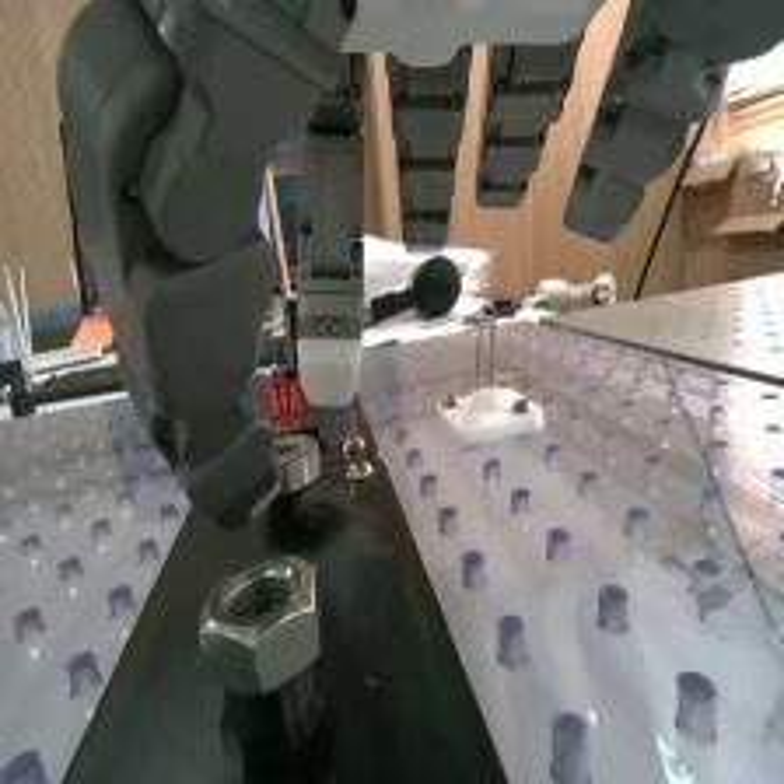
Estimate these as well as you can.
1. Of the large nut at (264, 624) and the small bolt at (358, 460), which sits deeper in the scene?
small bolt
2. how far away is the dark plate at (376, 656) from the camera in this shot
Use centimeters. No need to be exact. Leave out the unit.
9
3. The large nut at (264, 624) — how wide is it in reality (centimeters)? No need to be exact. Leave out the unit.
2
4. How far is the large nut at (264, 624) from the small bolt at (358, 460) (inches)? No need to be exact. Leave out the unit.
4
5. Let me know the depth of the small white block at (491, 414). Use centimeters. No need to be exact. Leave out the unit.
21
